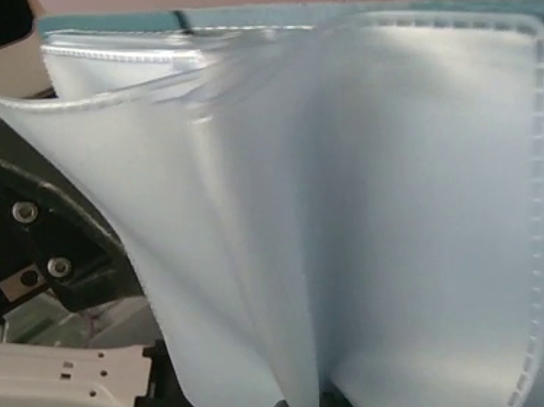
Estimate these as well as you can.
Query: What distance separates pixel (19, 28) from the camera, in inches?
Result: 7.2 in
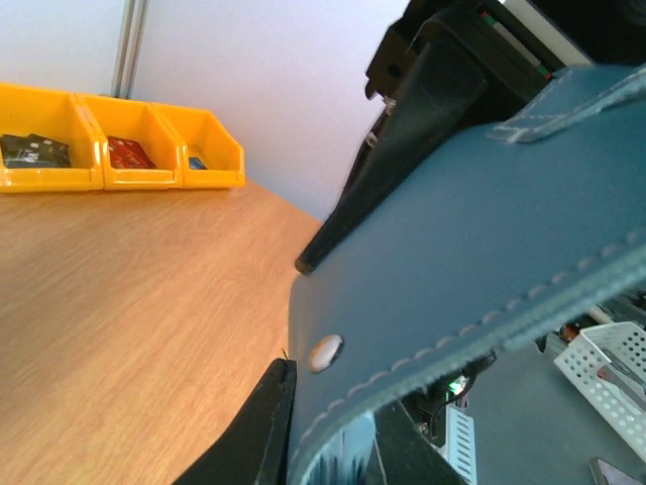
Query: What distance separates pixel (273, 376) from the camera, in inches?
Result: 3.2 in
